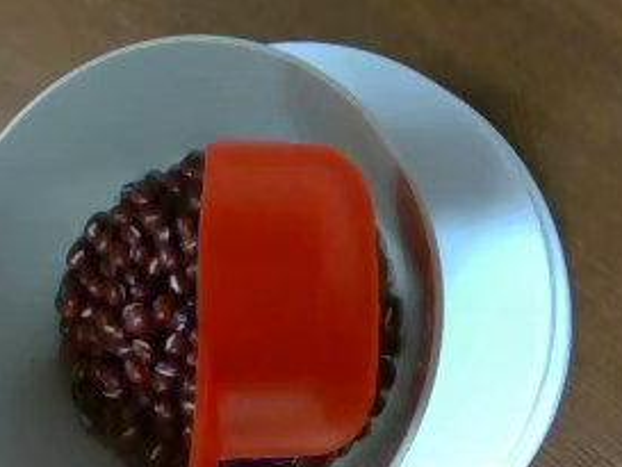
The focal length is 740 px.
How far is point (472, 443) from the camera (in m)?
0.177
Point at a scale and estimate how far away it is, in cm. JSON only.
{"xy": [481, 424], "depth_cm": 17.6}
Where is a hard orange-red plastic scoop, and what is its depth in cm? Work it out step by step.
Position in the image: (285, 242)
Opposite edges: (200, 326), (377, 333)
Size in the image = √((377 − 200)² + (333 − 326)²) = 177 px
True size ≈ 2.8 cm
Depth = focal length × true size / size in the image = 740 × 2.8 / 177 = 11.7 cm
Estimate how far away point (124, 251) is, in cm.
20.3
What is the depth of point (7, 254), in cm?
19.4
